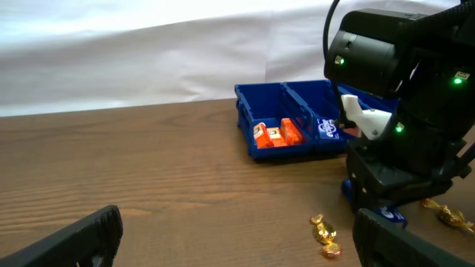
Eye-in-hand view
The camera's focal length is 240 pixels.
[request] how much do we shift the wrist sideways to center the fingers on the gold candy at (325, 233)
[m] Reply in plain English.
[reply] Around 0.098m right.
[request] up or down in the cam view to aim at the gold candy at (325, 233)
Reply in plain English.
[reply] I'd say down.
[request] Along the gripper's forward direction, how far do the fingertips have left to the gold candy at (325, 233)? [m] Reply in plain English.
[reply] 0.130m from the fingertips.
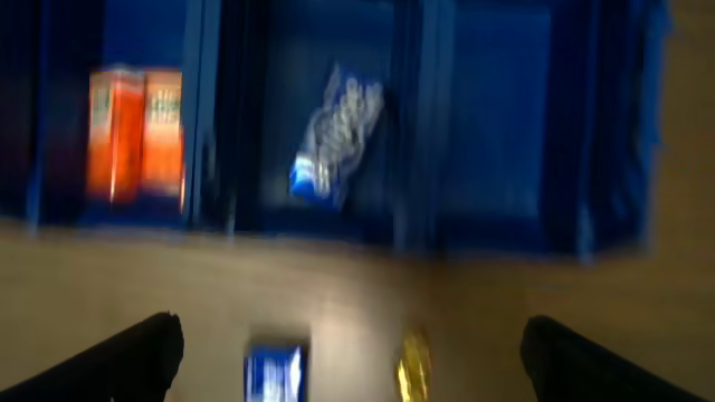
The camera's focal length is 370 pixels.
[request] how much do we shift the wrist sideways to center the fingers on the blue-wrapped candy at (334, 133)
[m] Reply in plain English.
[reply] Around 0.015m left.
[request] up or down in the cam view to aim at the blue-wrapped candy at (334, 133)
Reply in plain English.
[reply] I'd say up.
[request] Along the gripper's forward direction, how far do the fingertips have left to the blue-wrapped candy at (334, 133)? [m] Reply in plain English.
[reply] 0.131m from the fingertips.
